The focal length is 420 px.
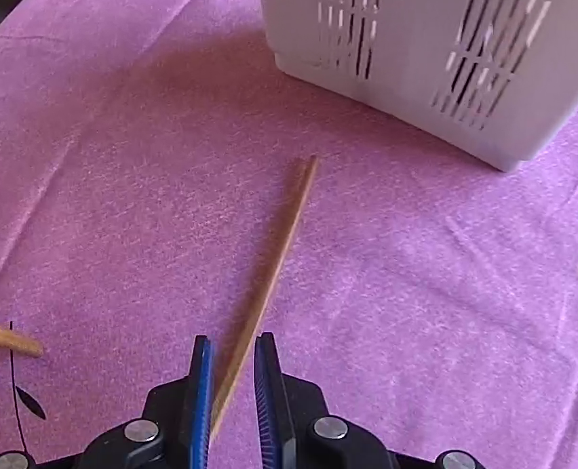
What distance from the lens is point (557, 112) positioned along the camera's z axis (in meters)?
0.13

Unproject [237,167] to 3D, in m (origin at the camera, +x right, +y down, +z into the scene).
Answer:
(-0.023, -0.030, 0.184)

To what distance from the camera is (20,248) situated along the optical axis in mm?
172

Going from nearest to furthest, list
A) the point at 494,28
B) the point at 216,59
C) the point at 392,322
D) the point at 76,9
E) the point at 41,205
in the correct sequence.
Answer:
the point at 494,28 < the point at 392,322 < the point at 41,205 < the point at 216,59 < the point at 76,9

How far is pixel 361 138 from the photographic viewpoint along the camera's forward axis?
188mm

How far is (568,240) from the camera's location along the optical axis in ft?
0.55

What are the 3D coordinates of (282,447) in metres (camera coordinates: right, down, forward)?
(0.000, 0.042, 0.075)

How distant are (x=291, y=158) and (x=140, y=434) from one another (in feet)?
0.45

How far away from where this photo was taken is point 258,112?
0.636 ft

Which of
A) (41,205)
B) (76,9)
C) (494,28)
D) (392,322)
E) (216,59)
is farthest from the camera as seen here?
(76,9)

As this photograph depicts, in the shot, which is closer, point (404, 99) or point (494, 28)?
point (494, 28)

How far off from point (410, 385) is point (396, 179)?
87 mm

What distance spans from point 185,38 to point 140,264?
0.13 metres

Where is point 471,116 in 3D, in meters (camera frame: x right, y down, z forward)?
(0.077, -0.049, 0.158)

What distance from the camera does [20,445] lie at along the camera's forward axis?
0.458 ft

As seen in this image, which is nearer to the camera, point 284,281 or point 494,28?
point 494,28

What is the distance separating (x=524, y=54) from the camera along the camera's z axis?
11.6 cm

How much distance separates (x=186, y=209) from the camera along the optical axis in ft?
0.58

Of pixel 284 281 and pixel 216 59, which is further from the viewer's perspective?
pixel 216 59

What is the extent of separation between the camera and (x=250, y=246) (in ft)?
0.56

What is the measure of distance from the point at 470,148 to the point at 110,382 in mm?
187

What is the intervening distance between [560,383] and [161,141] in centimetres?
21.5

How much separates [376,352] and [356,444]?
0.269 feet
